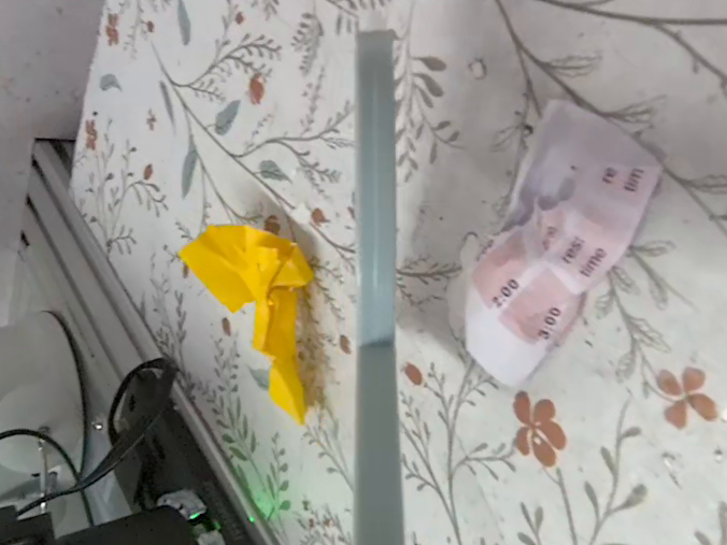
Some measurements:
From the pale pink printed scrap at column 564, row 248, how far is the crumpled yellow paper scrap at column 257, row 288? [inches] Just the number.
5.5

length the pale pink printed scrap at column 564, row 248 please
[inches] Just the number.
2.9

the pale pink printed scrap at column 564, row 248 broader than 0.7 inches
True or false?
True.

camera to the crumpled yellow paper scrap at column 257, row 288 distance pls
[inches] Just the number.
11.3

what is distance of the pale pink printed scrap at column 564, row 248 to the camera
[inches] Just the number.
7.4

